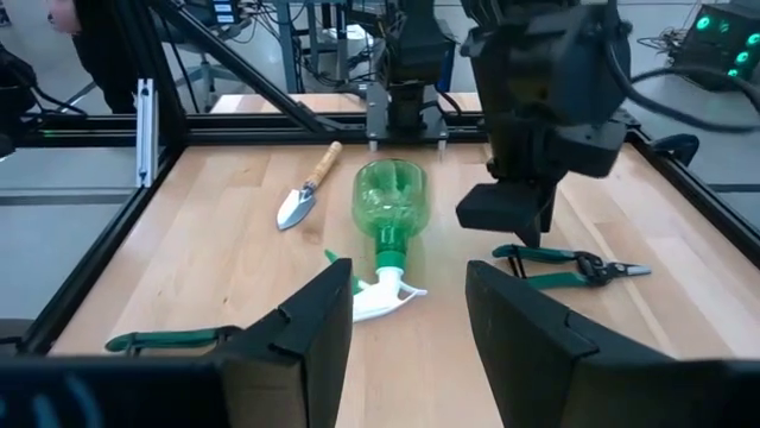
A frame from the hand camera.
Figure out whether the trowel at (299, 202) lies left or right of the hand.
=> Left
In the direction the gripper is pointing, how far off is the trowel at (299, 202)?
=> Around 36.4 cm
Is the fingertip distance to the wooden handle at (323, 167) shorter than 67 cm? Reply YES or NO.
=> YES
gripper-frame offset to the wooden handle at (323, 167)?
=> Left by 8.7 cm; down by 7.5 cm; forward by 42.8 cm
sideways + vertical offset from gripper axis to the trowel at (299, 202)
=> Left by 11.0 cm; down by 10.5 cm
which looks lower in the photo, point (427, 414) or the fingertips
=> Point (427, 414)
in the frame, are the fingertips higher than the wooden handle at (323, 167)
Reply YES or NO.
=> NO
